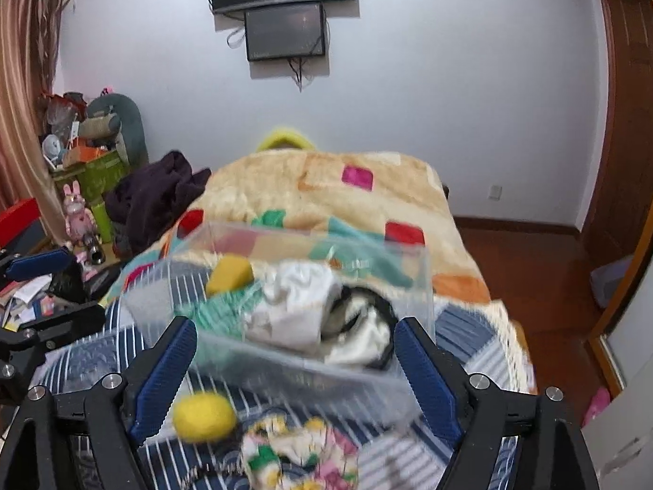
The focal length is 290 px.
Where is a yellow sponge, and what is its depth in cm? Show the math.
Pixel: (229, 274)
Edges: (210, 277), (251, 267)
Apparent span = √((251 - 210)² + (277 - 267)²) = 42 px
Physical span ≈ 4.9 cm
Distance = focal length × physical span / apparent span = 290 × 4.9 / 42 = 33.8 cm
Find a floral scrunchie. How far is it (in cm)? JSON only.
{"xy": [302, 473], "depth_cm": 15.9}
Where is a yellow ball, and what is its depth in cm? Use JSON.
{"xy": [203, 416], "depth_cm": 16.9}
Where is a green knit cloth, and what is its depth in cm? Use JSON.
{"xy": [217, 310], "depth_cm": 26.7}
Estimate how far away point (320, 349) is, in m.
0.23
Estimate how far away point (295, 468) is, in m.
0.16
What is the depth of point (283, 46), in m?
1.16
